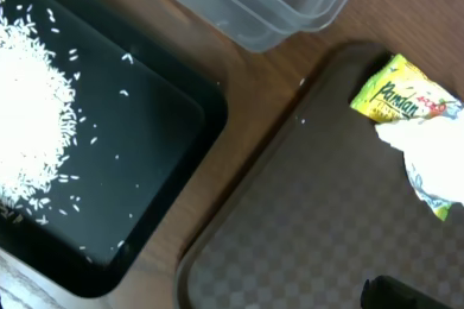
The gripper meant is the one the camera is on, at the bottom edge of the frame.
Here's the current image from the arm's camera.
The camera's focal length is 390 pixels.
* **left or right from the gripper to the black tray at pixel (x=157, y=126):** Left.
* **left or right from the gripper to the brown tray at pixel (x=323, y=225):** Right.
* **fingertip advance needed to reach the black tray at pixel (x=157, y=126):** 23.4 cm.
* **depth at the brown tray at pixel (x=323, y=225):** 34.0 cm.
